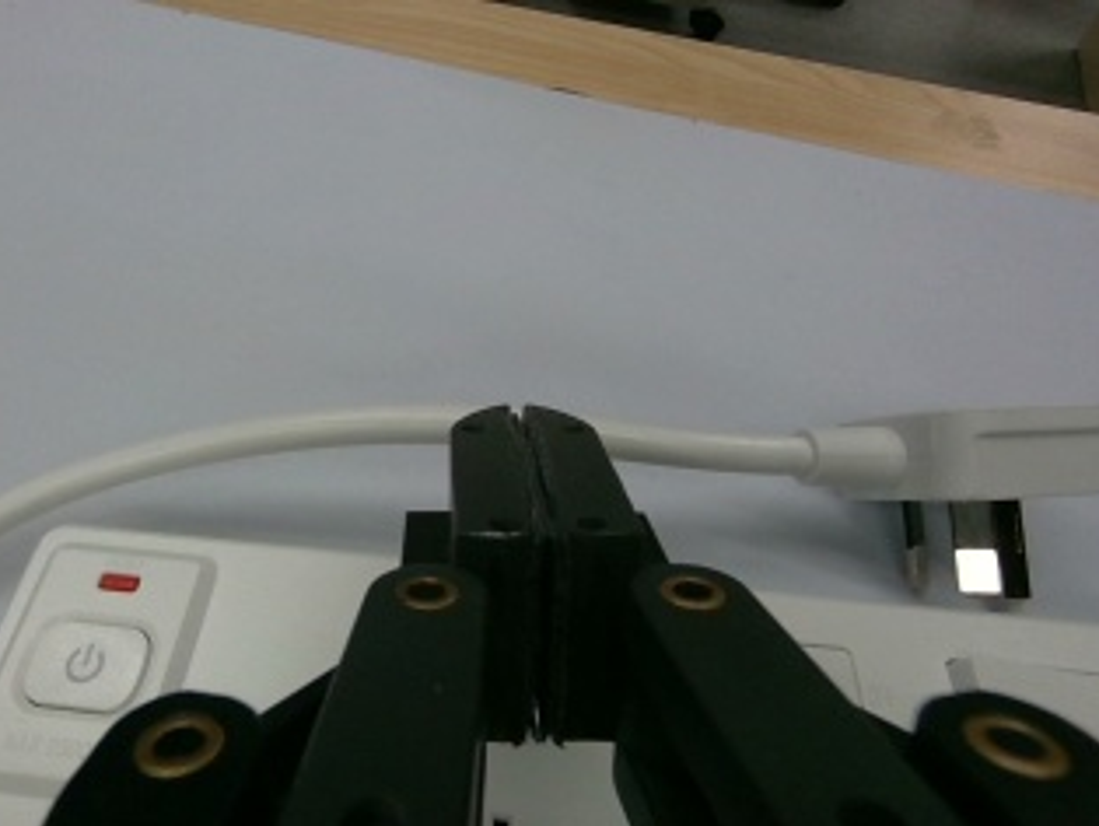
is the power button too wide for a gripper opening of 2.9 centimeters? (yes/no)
no
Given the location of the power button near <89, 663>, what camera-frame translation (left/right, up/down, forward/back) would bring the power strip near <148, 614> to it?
left 0.7 centimeters / down 0.6 centimeters / back 0.5 centimeters
